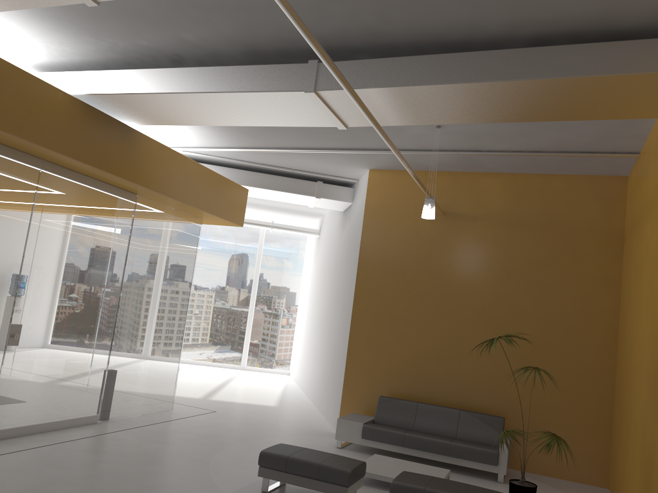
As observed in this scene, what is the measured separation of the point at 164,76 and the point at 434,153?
4.04 meters

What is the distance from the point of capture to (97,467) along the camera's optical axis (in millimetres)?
5975

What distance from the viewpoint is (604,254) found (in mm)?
8422

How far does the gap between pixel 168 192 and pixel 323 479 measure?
183 inches

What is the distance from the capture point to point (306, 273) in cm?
1692

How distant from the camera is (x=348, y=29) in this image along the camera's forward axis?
5.27 m

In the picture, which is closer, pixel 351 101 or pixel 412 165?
pixel 351 101

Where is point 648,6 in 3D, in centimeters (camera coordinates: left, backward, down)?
(-244, -434, -183)

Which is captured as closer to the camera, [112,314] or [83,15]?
[83,15]

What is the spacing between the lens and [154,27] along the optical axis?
5.71 m

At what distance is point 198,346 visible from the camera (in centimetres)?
1695

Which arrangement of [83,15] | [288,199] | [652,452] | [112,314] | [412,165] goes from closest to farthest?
[652,452], [83,15], [112,314], [412,165], [288,199]

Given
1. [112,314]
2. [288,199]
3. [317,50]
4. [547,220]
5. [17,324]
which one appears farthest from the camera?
[288,199]

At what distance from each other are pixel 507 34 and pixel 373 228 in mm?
5040

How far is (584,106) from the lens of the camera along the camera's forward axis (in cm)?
525

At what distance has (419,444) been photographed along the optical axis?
309 inches

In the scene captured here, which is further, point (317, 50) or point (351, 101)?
point (351, 101)

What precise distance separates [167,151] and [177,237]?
170 cm

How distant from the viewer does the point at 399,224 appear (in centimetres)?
959

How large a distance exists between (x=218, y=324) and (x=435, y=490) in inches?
497

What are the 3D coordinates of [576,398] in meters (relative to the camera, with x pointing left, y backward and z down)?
(-3.58, -8.24, 2.20)

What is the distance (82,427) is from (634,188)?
8083mm

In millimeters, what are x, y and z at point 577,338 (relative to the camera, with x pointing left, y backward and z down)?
(-3655, -8364, 1353)
